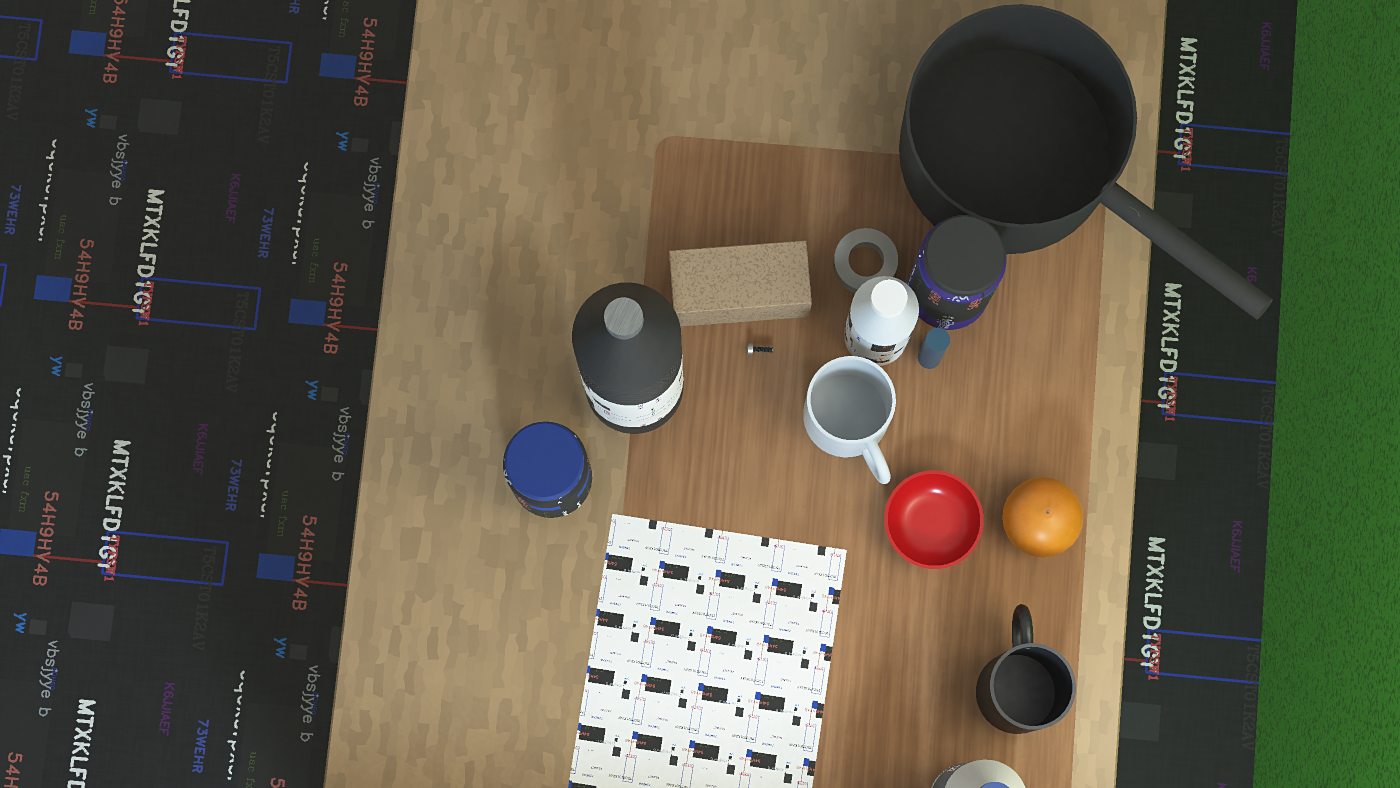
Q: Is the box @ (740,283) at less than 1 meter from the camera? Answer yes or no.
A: No.
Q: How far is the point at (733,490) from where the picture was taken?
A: Around 2.2 meters.
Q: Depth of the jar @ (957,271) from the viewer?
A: The depth is 2.1 meters.
